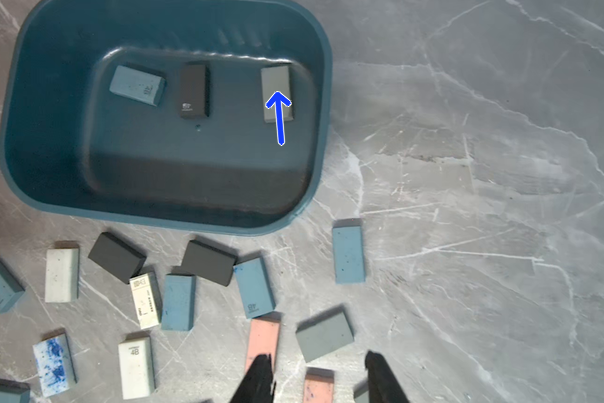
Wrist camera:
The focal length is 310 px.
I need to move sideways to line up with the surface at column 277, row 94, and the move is 4.0 centimeters left.
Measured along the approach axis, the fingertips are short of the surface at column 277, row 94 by 22.3 centimeters.
